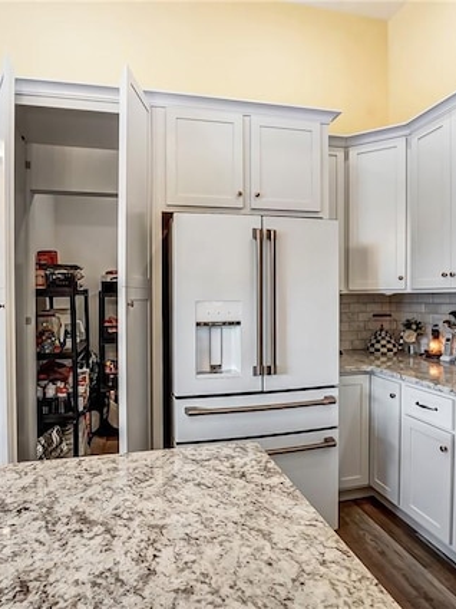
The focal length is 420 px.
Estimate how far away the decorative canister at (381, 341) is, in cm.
307.6
